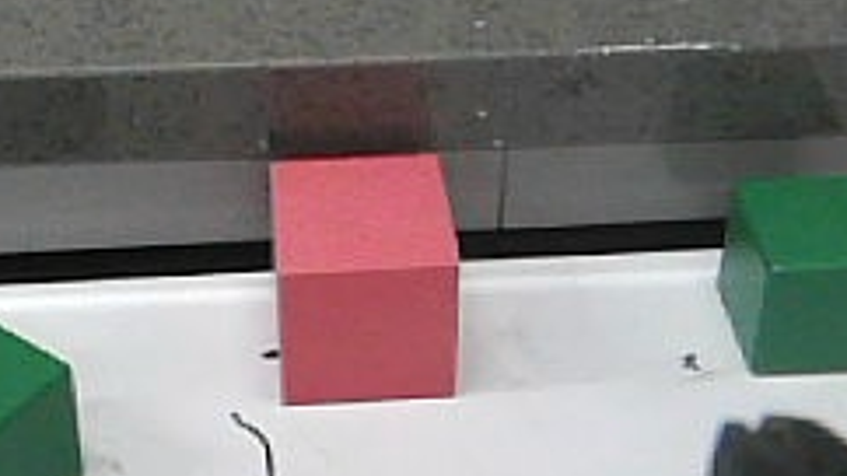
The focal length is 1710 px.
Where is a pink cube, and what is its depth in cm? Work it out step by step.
Location: (365, 232)
Edge pixels: (361, 160), (373, 398)
Apparent span = sqrt((373 - 361)^2 + (398 - 160)^2) = 238 px
True span ≈ 8.0 cm
Depth = focal length * true span / apparent span = 1710 * 8.0 / 238 = 57.5 cm
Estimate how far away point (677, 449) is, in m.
0.562
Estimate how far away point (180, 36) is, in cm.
59.9
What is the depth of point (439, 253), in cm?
55.2
